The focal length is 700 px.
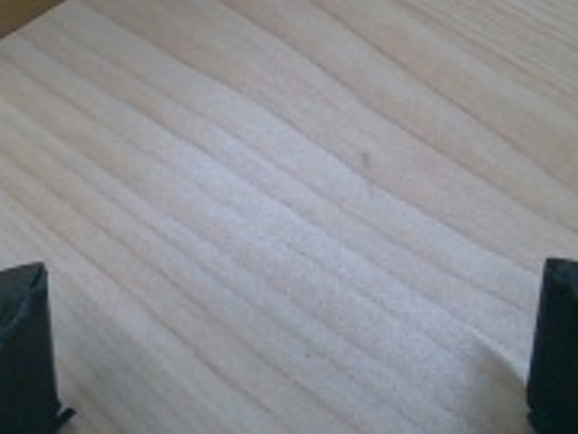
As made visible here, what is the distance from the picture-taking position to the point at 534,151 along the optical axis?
0.429 feet

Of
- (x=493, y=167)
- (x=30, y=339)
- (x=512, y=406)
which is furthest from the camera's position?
(x=493, y=167)

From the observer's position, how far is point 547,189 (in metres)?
0.126

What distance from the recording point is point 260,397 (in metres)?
0.102

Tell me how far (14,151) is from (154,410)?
0.183 ft

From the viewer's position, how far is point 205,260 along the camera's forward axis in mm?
114

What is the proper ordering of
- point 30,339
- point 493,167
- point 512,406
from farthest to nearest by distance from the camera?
point 493,167 > point 512,406 > point 30,339

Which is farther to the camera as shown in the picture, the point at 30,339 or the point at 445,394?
the point at 445,394

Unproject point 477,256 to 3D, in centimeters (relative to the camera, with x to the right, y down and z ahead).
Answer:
(3.1, 0.7, 11.8)

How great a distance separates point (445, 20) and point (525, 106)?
0.026 metres

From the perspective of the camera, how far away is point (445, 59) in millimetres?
142

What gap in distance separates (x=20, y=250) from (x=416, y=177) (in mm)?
70

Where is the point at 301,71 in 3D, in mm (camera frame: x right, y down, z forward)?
(2, -28, 139)

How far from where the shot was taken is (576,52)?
145mm

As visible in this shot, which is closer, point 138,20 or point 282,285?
point 282,285

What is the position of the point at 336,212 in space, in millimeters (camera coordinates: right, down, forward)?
(8, -1, 121)

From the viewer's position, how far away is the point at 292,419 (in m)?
0.100

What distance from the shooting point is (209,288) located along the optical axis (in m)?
0.111

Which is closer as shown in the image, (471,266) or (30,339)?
(30,339)

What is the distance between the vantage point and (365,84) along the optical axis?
0.138 m

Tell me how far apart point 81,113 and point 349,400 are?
0.072 metres

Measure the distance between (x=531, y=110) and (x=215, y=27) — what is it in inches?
2.52
